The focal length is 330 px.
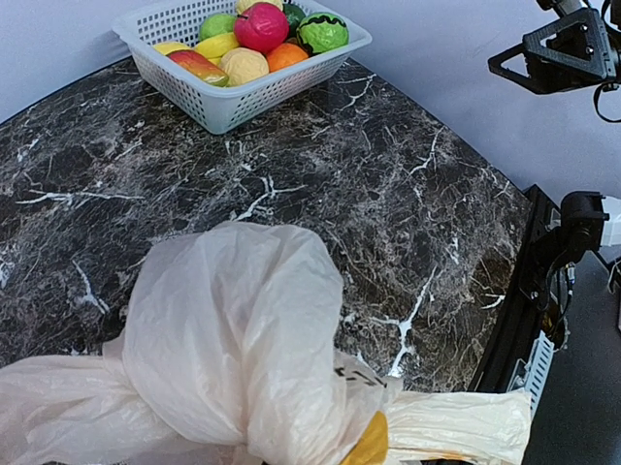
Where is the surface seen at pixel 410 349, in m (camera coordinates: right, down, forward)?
(0.118, 0.126, 0.335)

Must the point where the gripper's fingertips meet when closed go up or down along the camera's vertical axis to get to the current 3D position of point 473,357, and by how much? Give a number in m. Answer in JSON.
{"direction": "down", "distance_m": 0.096}

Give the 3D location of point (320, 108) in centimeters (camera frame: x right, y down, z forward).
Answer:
(3.0, -20.0, 50.4)

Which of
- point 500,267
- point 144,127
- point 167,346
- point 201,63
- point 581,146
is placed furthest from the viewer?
point 581,146

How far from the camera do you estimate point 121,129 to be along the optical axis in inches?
15.17

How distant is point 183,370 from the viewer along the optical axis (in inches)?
4.27

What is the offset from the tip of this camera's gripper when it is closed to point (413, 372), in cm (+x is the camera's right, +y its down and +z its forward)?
(11.7, 9.4, 22.9)

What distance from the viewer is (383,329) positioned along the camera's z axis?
339 millimetres

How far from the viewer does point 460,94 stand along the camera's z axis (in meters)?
0.587

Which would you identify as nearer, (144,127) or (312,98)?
(144,127)

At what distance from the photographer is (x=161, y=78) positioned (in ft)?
1.255

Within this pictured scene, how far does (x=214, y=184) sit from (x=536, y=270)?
488mm

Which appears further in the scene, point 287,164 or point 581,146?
point 581,146

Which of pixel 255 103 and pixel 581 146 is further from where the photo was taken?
pixel 581 146

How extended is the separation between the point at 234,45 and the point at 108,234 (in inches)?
12.72

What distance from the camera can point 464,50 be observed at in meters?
0.527

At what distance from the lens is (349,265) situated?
370 millimetres

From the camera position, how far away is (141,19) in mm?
381

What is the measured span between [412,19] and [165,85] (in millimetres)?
493

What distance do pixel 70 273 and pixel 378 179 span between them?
40.1 centimetres

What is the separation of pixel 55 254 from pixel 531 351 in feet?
1.982

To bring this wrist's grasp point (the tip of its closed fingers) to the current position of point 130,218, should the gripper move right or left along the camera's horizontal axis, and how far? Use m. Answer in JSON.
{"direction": "left", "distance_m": 0.188}

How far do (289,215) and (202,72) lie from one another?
0.200 meters

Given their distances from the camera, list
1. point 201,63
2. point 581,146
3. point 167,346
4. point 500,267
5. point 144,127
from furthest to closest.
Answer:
point 581,146, point 500,267, point 144,127, point 201,63, point 167,346

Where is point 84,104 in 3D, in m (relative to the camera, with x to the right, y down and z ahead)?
(-0.319, -0.191, 0.391)

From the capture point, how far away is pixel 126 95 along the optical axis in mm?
418

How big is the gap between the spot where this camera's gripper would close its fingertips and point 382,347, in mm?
258
